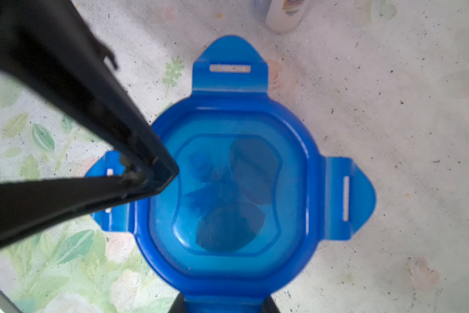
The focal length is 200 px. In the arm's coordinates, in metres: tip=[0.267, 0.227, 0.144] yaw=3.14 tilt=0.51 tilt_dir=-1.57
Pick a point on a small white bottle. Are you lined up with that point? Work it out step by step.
Small white bottle: at (284, 14)
Where the gripper would land: (223, 295)
Offset right in the image: about 0.068 m
Offset up in the image: about 0.238 m
Image right, in the arm's axes = (cos(yaw), sin(yaw)) = (cos(3.14), sin(3.14)) = (-1.000, 0.002)
Image up, in the arm's axes = (-sin(yaw), cos(yaw)) = (-0.002, -1.000)
Move = offset right * image right + offset up * image up = 0.068 * (-1.000, 0.002) + 0.238 * (-0.002, -1.000) = (-0.068, -0.238) m
New position = tip + move = (0.267, 0.227) + (-0.068, -0.238) = (0.199, -0.011) m
Length of the move = sqrt((-0.068)^2 + (-0.238)^2) = 0.248 m
Lined up (within 0.02 m)? 0.248 >= 0.02, so no
